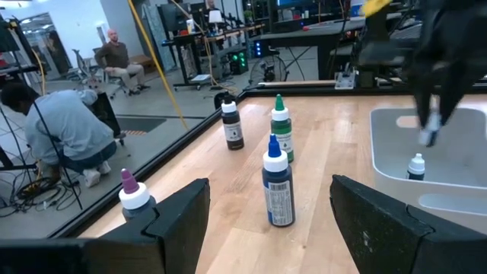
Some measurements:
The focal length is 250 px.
- left or right to line up w/ the white cap at (416, 164)?
- right
- How much further along its pointing direction must the tool tip go to reach the level of the white cap at (416, 164)?
- roughly 186 millimetres
- How far is the blue bottle at (276, 170) displaced sideways from the gripper fingers?
- 24 millimetres right
- Left/right offset of the purple-tipped bottle at (138, 201) with respect to the end effector?
- 120 millimetres left
- To aim the TCP right at the purple-tipped bottle at (138, 201), is that up or down in the image?
- down
- How far ahead along the tool axis is the purple-tipped bottle at (138, 201) from the TCP?
- roughly 117 millimetres
